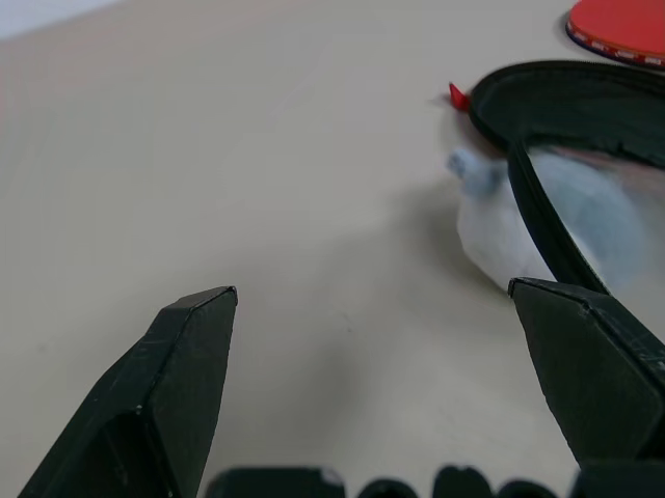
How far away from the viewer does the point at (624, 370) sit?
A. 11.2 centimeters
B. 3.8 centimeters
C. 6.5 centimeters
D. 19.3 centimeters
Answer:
C
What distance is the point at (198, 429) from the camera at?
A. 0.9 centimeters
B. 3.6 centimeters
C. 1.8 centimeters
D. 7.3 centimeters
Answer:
D
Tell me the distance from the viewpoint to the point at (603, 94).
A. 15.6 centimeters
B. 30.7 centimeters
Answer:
B
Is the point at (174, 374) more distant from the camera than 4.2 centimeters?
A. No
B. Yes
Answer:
B
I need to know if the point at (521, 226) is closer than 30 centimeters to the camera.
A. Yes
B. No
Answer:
A
